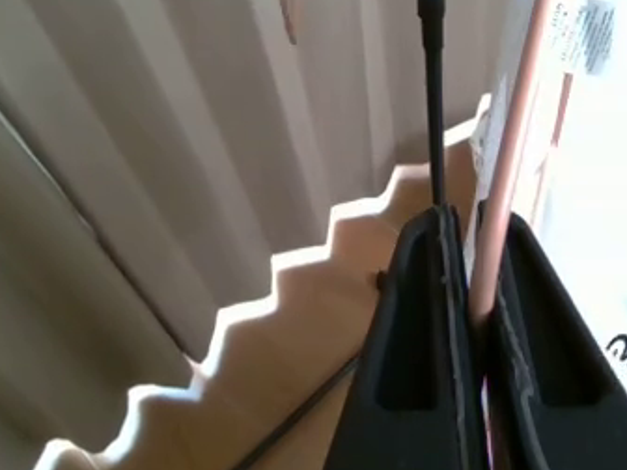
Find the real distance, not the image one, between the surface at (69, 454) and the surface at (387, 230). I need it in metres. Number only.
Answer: 0.880
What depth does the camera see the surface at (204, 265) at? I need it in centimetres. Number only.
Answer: 134.1
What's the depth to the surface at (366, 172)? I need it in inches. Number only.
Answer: 60.4
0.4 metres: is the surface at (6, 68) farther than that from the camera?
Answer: yes
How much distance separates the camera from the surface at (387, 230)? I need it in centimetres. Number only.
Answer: 158.4
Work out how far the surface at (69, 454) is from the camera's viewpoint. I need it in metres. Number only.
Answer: 1.373
